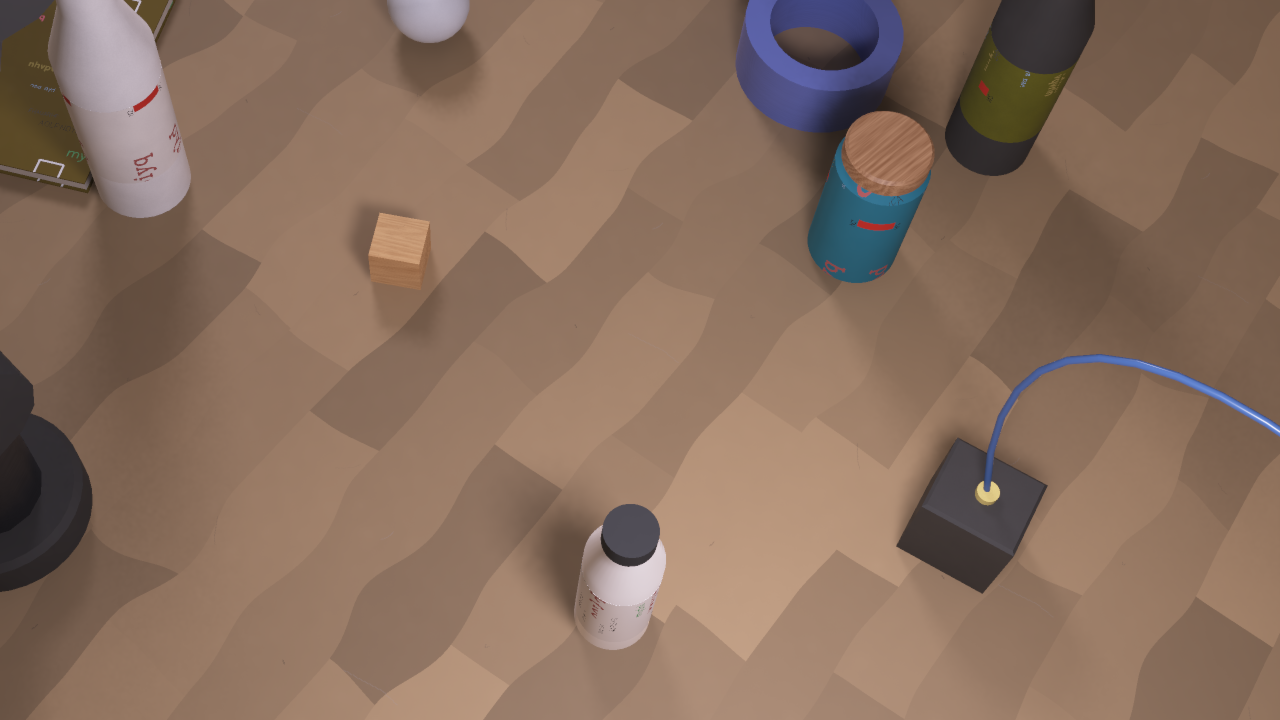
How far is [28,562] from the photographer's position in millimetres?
904

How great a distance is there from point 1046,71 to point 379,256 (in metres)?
0.44

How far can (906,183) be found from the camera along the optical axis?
97.1 cm

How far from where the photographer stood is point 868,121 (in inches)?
38.89

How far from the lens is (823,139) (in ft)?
3.70

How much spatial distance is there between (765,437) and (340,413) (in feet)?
0.87

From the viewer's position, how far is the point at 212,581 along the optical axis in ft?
3.09

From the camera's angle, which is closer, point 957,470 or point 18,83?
point 957,470

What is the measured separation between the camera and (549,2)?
116.0 cm

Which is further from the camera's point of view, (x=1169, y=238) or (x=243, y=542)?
(x=1169, y=238)

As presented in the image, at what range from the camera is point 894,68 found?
112.1 cm

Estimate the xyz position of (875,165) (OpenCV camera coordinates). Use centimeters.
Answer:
(14.2, -11.7, 97.3)

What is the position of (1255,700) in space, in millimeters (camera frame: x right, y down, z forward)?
(367, 203, 966)

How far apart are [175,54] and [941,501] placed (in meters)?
0.60

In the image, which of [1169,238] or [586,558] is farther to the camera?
[1169,238]

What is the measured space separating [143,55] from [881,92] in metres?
0.49

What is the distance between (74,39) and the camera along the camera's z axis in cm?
90.5

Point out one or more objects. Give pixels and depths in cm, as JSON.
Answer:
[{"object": "cube", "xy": [399, 251], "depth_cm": 101.7}]
